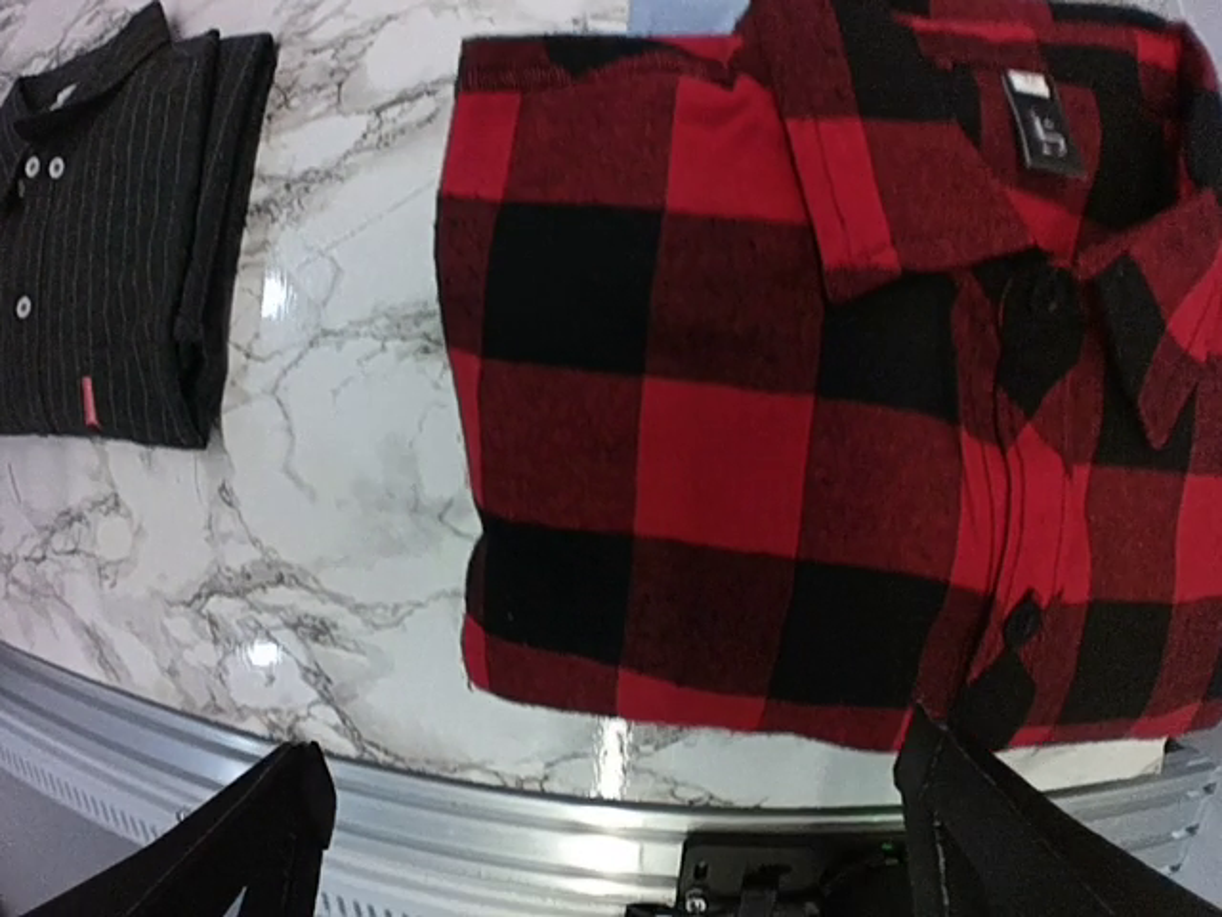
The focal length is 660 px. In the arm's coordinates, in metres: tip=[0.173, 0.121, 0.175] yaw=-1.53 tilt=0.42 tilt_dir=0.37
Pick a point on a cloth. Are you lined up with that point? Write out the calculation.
Cloth: pixel (128, 142)
Going straight down, the gripper lands at: (636, 648)
Gap right in the picture ≈ -0.253 m
Gap up in the picture ≈ 0.200 m
Picture right, in the arm's axes = (cos(yaw), sin(yaw)) = (cos(-1.53), sin(-1.53)) = (0.041, -0.999)
Picture up, in the arm's axes = (-sin(yaw), cos(yaw)) = (0.999, 0.041)
Move = gap right · picture right + gap up · picture up = -0.253 · (0.041, -0.999) + 0.200 · (0.999, 0.041) = (0.189, 0.261) m
New position = tip + move = (0.173, 0.121) + (0.189, 0.261) = (0.362, 0.382) m
Length of the move = √(0.189² + 0.261²) = 0.322 m
Lined up (within 0.02 m)? 0.322 ≥ 0.02, so no
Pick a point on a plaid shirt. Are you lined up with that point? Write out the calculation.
Plaid shirt: pixel (842, 396)
Going straight down, the gripper lands at: (636, 648)
Gap right in the picture ≈ 0.047 m
Gap up in the picture ≈ 0.061 m
Picture right, in the arm's axes = (cos(yaw), sin(yaw)) = (cos(-1.53), sin(-1.53)) = (0.041, -0.999)
Picture up, in the arm's axes = (-sin(yaw), cos(yaw)) = (0.999, 0.041)
Move = gap right · picture right + gap up · picture up = 0.047 · (0.041, -0.999) + 0.061 · (0.999, 0.041) = (0.063, -0.044) m
New position = tip + move = (0.173, 0.121) + (0.063, -0.044) = (0.236, 0.077) m
Length of the move = √(0.063² + (-0.044)²) = 0.077 m
Lined up (within 0.02 m)? 0.077 ≥ 0.02, so no
